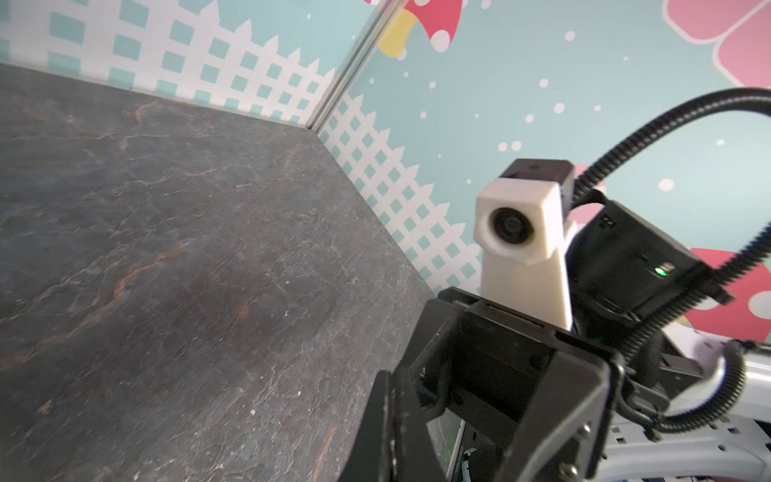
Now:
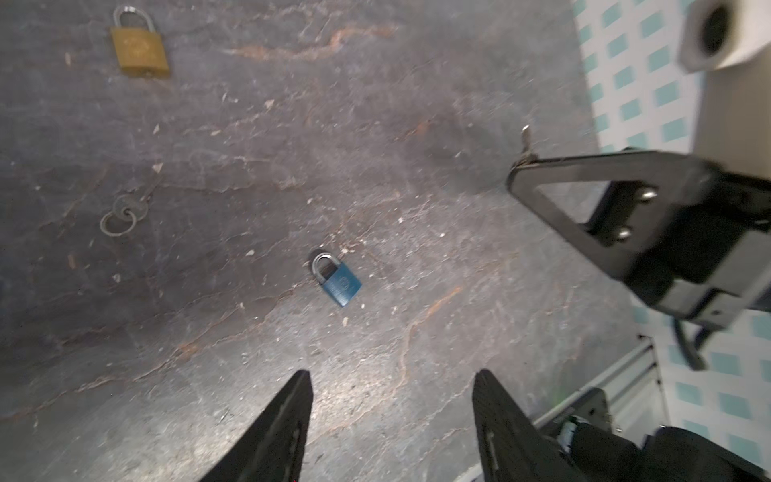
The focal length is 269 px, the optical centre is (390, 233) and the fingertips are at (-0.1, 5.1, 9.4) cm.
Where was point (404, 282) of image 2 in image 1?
[279, 469]
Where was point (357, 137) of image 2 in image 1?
[177, 366]
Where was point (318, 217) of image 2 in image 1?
out of view
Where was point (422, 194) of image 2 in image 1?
[265, 371]
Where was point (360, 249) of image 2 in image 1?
[219, 476]
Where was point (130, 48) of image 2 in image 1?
out of view
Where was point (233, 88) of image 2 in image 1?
out of view
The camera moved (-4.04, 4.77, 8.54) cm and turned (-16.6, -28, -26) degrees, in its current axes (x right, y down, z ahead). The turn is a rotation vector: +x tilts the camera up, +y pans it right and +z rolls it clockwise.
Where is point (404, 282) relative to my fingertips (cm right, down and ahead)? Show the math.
Same point in image 1: (279, 469)
Lens distortion: small, but non-square pixels can throw off triangulation
Depth by eye ≈ 25.7 cm
Right of the camera ≈ 1.4 cm
Down from the camera ≈ 4.4 cm
Offset = (right, down, depth) − fingertips = (1.4, 4.4, 25.7) − (-0.1, 5.1, 9.4) = (1.5, -0.7, 16.3) cm
Is that point where the fingertips would close? no
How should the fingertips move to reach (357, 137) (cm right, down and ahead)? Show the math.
Same point in image 1: (177, 366)
Lens distortion: small, but non-square pixels can throw off triangulation
Depth by eye ≈ 25.3 cm
Right of the camera ≈ -3.1 cm
Down from the camera ≈ -8.4 cm
Offset = (right, down, depth) − fingertips = (-3.1, -8.4, 25.3) − (-0.1, 5.1, 9.4) = (-3.0, -13.5, 15.9) cm
Is that point where the fingertips would close? no
